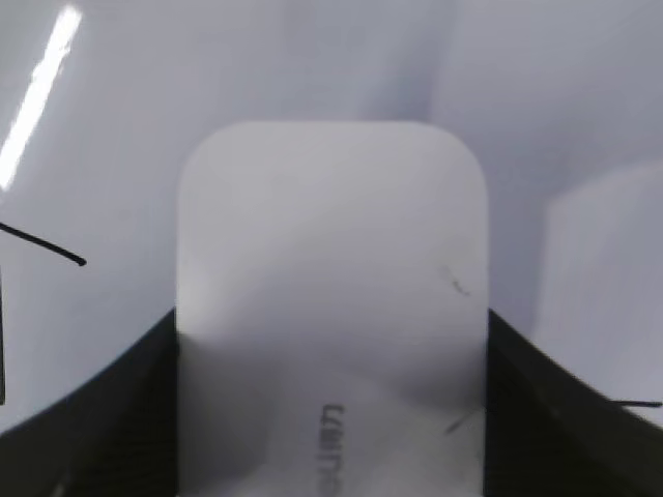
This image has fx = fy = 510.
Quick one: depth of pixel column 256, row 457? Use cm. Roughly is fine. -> 10cm.
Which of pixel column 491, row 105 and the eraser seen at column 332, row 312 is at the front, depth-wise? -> The eraser seen at column 332, row 312.
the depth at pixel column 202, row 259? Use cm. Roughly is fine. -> 10cm.
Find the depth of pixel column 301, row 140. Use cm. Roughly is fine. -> 10cm.
